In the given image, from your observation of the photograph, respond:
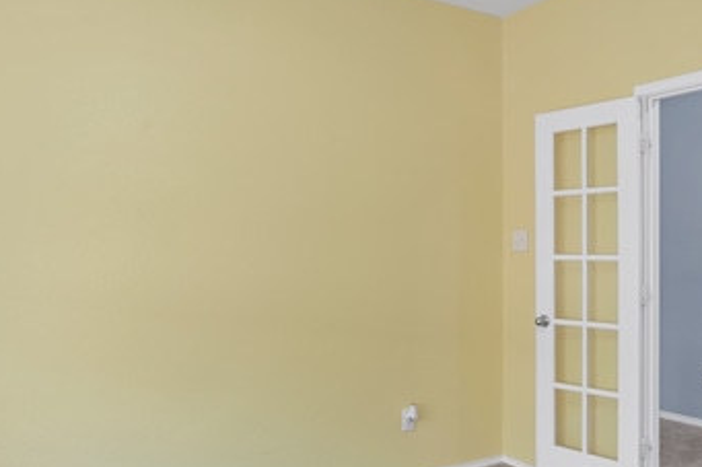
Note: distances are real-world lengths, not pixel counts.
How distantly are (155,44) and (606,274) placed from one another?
8.15 ft

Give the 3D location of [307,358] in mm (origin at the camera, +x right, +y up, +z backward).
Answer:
(-210, -643, -3361)

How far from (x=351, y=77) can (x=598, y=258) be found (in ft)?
5.34

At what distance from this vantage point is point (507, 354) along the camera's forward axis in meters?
3.99

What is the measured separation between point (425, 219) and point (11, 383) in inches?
85.6

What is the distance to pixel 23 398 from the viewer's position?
2.76 metres

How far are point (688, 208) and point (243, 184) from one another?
356cm

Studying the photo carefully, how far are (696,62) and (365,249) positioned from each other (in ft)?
6.10

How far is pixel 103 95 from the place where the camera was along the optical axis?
295 cm

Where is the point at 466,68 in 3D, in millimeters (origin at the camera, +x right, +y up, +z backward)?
(703, 986, -3930)

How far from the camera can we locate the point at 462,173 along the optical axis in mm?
3900

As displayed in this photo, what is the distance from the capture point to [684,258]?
493cm

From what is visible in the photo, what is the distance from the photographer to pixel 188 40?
3.13m

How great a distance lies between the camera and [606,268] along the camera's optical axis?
133 inches

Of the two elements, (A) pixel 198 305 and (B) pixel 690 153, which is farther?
(B) pixel 690 153

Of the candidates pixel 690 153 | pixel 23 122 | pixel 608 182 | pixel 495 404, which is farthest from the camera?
pixel 690 153

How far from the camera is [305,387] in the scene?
11.0ft

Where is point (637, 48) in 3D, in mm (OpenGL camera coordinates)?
(1442, 928, -3219)

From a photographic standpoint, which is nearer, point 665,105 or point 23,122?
point 23,122

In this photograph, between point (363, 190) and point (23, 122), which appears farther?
point (363, 190)

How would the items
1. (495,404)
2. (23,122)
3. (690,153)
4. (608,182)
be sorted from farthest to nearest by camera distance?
(690,153), (495,404), (608,182), (23,122)

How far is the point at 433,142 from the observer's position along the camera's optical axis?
3.81 metres

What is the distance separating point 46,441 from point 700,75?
3266 mm
